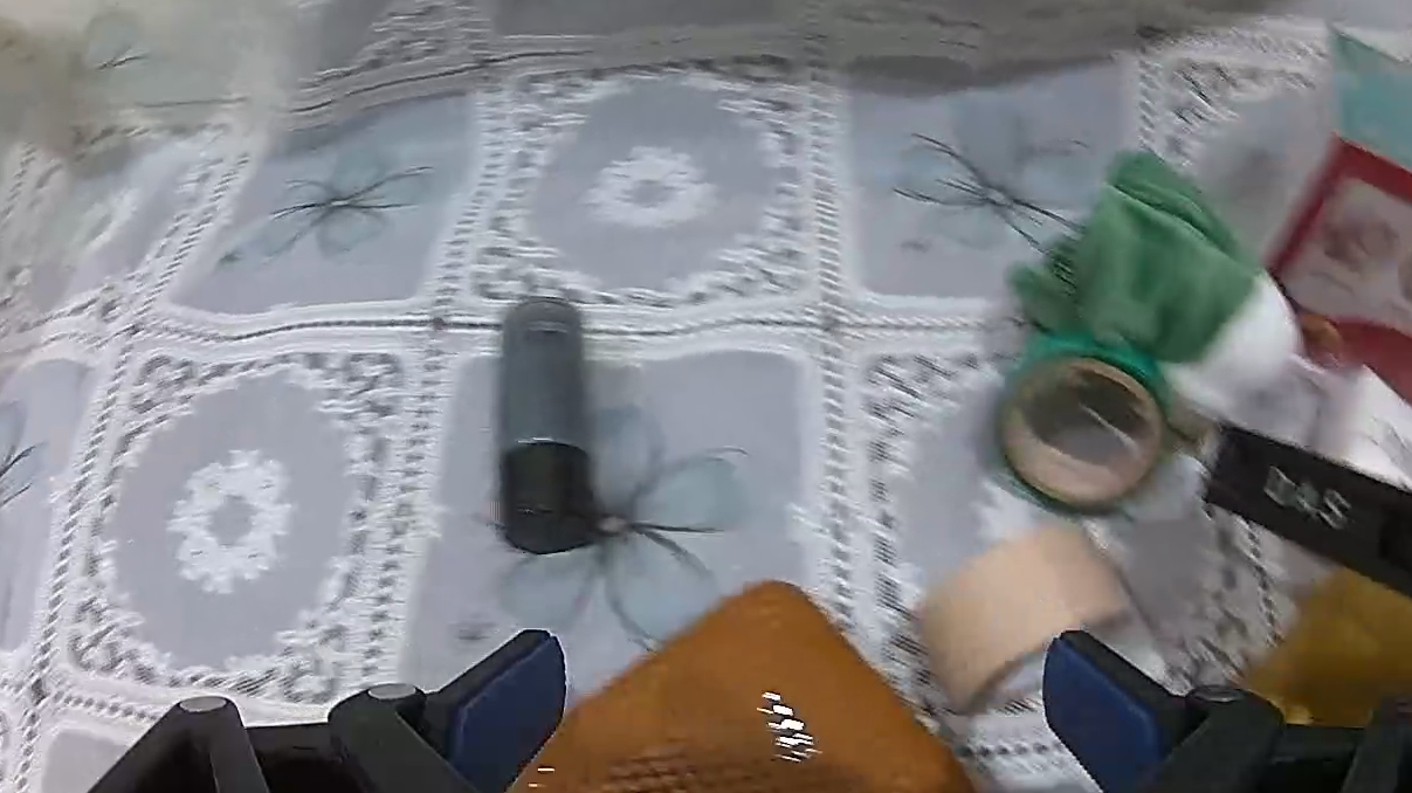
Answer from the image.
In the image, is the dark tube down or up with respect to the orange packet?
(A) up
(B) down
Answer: A
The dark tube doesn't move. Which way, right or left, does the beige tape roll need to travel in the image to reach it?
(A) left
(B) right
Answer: A
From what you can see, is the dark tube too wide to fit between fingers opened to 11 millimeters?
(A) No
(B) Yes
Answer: B
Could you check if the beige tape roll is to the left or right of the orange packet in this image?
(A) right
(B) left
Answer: A
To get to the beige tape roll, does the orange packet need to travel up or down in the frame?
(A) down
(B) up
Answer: B
